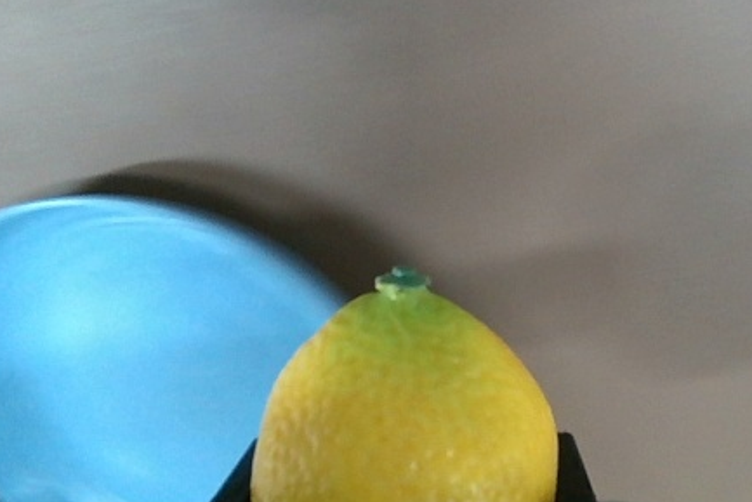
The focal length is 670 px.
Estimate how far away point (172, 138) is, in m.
0.234
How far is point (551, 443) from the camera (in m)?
0.135
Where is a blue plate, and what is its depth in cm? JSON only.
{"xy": [99, 343], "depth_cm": 26.9}
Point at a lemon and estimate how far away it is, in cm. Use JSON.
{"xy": [405, 462], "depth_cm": 11.6}
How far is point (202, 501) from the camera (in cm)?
29.4
